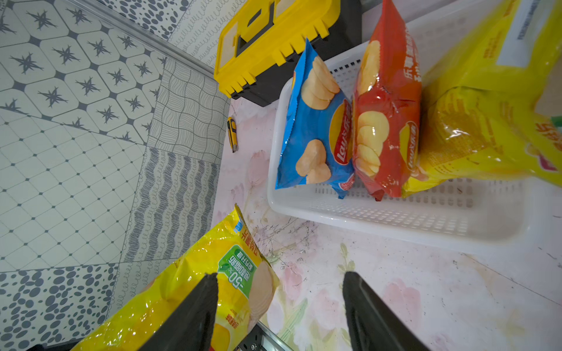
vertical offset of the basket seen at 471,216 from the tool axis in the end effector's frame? The gripper's vertical error to the basket seen at 471,216, expressed in its own frame, is 7.8 cm down.
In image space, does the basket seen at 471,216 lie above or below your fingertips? In the photo, the basket seen at 471,216 is above the fingertips.
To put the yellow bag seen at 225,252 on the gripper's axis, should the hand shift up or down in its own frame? In the end effector's frame, the vertical direction toward the yellow bag seen at 225,252 is down.
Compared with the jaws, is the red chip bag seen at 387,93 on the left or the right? The red chip bag seen at 387,93? right.
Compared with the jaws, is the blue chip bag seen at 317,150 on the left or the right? The blue chip bag seen at 317,150? right.
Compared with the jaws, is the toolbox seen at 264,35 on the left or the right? The toolbox seen at 264,35? left.
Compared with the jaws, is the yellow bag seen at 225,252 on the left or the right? The yellow bag seen at 225,252? left.
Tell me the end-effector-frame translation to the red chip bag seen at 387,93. It's 9.7 cm right, 6.8 cm up and 12.7 cm forward.
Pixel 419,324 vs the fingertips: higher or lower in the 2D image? In the 2D image, pixel 419,324 appears lower than the fingertips.
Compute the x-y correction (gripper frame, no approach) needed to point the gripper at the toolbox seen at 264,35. In the gripper's own frame, pointing the fingers straight at the toolbox seen at 264,35 calls for a shift of 3.1 cm left and 13.8 cm up.
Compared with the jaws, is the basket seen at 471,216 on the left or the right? The basket? right.
